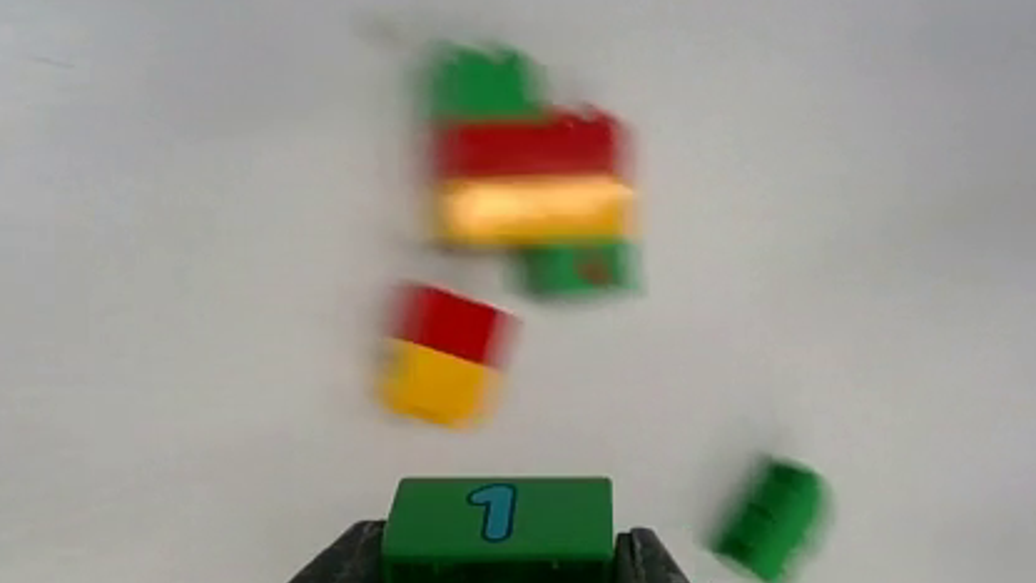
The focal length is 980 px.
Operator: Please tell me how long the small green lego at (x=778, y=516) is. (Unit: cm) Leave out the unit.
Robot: 4.8
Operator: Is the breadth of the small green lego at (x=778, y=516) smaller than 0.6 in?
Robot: No.
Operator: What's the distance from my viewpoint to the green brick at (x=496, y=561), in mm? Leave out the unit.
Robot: 130
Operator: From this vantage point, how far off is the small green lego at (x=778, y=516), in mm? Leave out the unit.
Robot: 385
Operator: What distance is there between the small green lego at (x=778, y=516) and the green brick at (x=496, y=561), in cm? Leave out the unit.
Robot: 27.6
